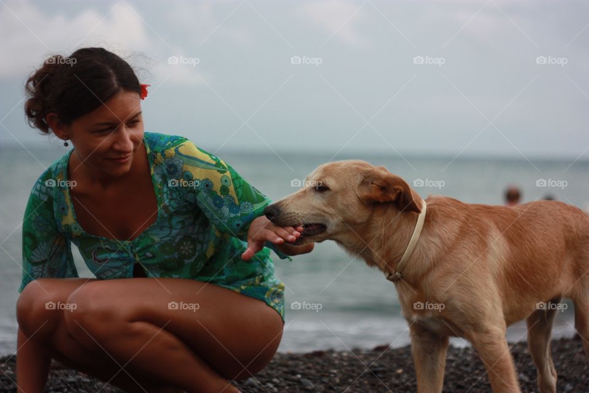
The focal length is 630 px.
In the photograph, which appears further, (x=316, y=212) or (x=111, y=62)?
(x=316, y=212)

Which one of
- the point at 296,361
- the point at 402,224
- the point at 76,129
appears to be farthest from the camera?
the point at 296,361

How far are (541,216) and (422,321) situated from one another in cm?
124

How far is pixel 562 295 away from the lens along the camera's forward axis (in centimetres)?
425

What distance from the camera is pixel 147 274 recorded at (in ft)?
11.1

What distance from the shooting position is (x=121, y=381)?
3.39m

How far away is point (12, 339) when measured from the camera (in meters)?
6.51

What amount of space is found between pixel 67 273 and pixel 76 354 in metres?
0.52

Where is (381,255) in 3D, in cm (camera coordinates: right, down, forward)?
(52, 35, 375)

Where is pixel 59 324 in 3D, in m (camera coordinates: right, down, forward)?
(-1.20, 0.65, 3.20)

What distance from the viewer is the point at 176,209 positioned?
3221 mm

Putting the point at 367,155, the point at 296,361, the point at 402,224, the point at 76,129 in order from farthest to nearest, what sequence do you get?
the point at 367,155
the point at 296,361
the point at 402,224
the point at 76,129

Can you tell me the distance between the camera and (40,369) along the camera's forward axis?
3361 millimetres

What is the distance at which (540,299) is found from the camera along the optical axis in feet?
13.5

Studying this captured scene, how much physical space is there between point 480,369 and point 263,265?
244 cm

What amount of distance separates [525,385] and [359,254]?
6.15 feet

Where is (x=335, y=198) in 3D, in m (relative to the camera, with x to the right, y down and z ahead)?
(0.25, 0.01, 3.72)

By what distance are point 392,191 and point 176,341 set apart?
1.45m

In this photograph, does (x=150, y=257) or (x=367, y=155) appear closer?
(x=150, y=257)

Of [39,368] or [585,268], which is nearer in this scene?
[39,368]

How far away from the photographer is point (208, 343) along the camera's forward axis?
3225mm

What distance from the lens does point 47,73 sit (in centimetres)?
312

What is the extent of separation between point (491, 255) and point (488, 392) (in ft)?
3.93
